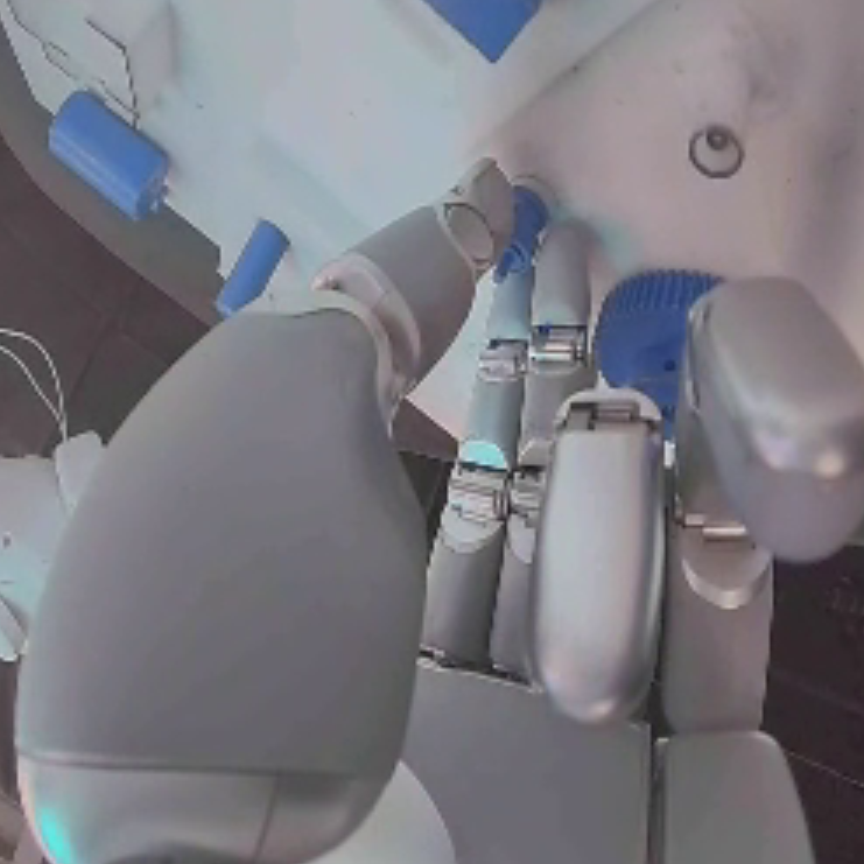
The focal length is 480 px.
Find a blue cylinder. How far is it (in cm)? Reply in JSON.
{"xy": [85, 134], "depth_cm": 19.6}
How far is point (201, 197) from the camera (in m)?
0.24
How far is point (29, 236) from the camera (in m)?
0.96
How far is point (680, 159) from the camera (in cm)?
8.5
